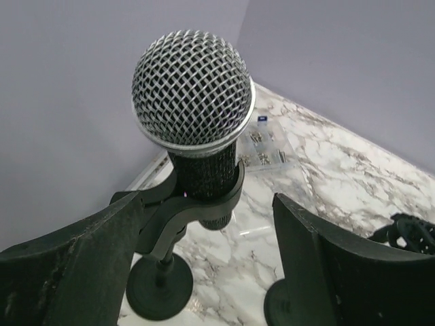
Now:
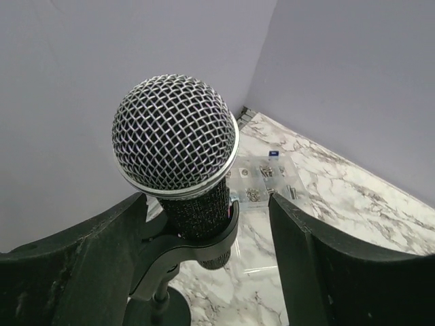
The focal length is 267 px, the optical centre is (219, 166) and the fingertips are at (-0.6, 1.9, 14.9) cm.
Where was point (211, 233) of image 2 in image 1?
[220, 192]
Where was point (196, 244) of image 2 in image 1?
[205, 204]
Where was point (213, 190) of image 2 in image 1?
[229, 147]
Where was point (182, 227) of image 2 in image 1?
[194, 186]
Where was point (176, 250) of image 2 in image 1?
[186, 211]
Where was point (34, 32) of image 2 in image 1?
out of view
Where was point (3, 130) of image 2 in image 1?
out of view
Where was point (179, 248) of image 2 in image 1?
[189, 209]
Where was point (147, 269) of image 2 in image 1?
[162, 230]
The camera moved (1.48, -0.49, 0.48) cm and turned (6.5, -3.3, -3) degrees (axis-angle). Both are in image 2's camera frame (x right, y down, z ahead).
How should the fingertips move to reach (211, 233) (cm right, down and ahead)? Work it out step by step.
In image 1: (220, 192)
Lens distortion: small
With the camera's turn undone = (220, 192) rotated by (-6.5, 3.3, 3) degrees = (233, 224)
Disparity in x = 233 - 211 = 22 px
Pixels from centre = 233 - 219 = 14 px
Depth = (focal length * move right - pixels from centre * move ahead) / disparity = (267 * 1.48 - 14 * 0.48) / 22 = (395.16 - 6.72) / 22 = 388.44 / 22 = 17.7 cm
Right of the camera = (x - centre x) * depth / focal length = (211 - 219) * 17.7 / 267 = -0.5 cm
Down from the camera = (y - centre y) * depth / focal length = (233 - 166) * 17.7 / 267 = 4.4 cm
From the fingertips = (right, down, depth) - fingertips = (-0.5, 4.4, 17.7) - (-0.6, 1.9, 14.9) = (0.1, 2.5, 2.8) cm
Is that point where the fingertips would close? no
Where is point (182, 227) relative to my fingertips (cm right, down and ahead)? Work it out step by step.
In image 1: (194, 186)
Lens distortion: small
With the camera's turn undone = (194, 186) rotated by (-6.5, 3.3, 3) degrees = (207, 216)
Disparity in x = 207 - 182 = 25 px
Pixels from centre = 207 - 219 = -12 px
Depth = (focal length * move right - pixels from centre * move ahead) / disparity = (267 * 1.48 - (-12) * 0.48) / 25 = (395.16 - (-5.76)) / 25 = 400.92 / 25 = 16.0 cm
Right of the camera = (x - centre x) * depth / focal length = (182 - 219) * 16.0 / 267 = -2.2 cm
Down from the camera = (y - centre y) * depth / focal length = (227 - 166) * 16.0 / 267 = 3.7 cm
From the fingertips = (right, down, depth) - fingertips = (-2.2, 3.7, 16.0) - (-0.6, 1.9, 14.9) = (-1.6, 1.8, 1.1) cm
Is that point where the fingertips would close? no
